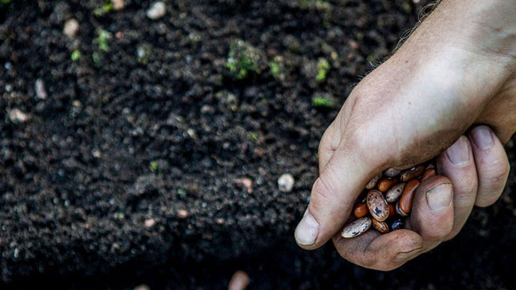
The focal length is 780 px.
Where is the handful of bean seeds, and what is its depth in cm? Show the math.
Pixel: (387, 200)
Endpoints: (344, 237), (431, 163)
Apparent size = sqrt((431 - 344)^2 + (237 - 163)^2) = 114 px
Real size: about 6.0 cm
Depth = focal length * real size / apparent size = 780 * 6.0 / 114 = 41.1 cm
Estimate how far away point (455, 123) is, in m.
0.385
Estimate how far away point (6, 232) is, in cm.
45.1
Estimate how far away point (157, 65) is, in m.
0.463
